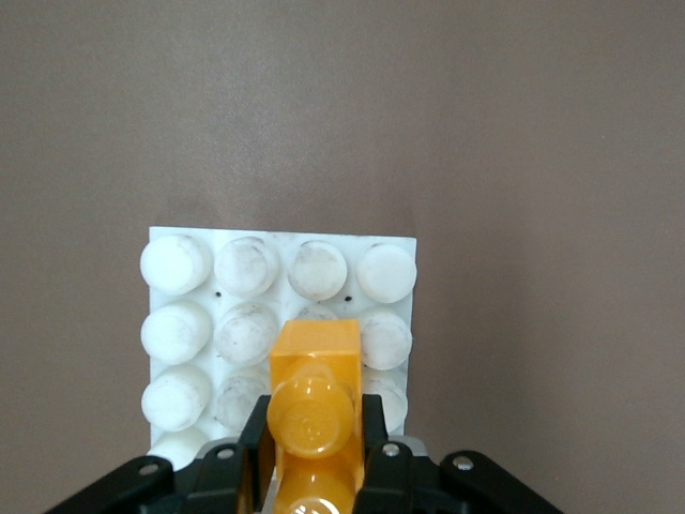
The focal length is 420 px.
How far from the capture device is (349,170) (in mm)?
204

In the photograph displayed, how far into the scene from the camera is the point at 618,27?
0.205 metres

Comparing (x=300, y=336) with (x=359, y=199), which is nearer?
(x=300, y=336)

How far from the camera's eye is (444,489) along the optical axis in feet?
0.348

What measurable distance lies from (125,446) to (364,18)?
0.244 m

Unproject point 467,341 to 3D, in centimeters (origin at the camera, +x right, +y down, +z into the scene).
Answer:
(6.4, 4.2, 21.7)

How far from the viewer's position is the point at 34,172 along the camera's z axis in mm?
195

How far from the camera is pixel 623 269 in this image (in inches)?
8.61

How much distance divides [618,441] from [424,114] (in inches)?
8.18

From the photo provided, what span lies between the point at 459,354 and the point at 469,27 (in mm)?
164

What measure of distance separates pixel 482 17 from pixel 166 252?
18.6cm

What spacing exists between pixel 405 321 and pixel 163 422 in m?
0.123

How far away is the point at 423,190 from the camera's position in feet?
0.680

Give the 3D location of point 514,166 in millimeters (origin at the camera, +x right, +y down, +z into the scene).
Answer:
(85, -48, 209)

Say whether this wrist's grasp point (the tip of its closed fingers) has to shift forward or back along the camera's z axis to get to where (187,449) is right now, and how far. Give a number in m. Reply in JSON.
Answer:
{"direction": "forward", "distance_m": 0.031}

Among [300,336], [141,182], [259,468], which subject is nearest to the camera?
[259,468]

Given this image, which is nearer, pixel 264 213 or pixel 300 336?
pixel 300 336

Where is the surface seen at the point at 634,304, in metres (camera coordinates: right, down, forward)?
(0.155, 0.023, 0.221)

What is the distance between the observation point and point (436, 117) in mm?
204

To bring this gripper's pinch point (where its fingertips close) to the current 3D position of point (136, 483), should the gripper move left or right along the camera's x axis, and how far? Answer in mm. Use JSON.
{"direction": "left", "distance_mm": 42}

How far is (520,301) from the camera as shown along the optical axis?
21.7cm

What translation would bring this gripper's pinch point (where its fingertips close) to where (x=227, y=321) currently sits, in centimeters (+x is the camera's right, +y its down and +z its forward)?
(-4.3, -3.5, 2.1)

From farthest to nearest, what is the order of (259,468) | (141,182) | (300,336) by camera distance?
1. (141,182)
2. (300,336)
3. (259,468)

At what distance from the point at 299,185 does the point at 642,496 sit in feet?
0.842

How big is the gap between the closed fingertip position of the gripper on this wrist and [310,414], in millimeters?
45

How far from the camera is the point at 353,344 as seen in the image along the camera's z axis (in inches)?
5.86
